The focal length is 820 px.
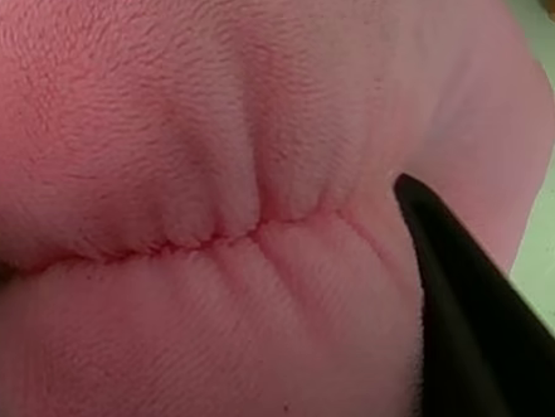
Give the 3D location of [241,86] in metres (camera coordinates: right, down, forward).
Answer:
(-0.004, -0.013, 0.088)

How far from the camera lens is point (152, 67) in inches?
3.30

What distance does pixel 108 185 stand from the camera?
0.281 ft

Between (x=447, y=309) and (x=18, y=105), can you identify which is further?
(x=447, y=309)

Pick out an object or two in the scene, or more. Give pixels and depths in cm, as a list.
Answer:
- pink plush peach (157, 91): 8.4 cm

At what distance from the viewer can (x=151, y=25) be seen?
8.3cm

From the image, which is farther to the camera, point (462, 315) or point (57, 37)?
point (462, 315)

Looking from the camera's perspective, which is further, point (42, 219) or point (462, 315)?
point (462, 315)

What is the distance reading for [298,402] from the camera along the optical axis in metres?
0.09

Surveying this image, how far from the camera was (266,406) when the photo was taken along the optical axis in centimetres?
8.9

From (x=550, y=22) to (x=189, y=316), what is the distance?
0.12 m

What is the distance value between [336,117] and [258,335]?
25 mm

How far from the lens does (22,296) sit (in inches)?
3.58

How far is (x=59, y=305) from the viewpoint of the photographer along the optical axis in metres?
0.09

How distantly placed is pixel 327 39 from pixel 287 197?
0.02 metres

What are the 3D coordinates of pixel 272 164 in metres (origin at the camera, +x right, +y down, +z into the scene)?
(-0.001, -0.005, 0.092)

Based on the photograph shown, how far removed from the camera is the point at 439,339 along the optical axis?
0.11 metres
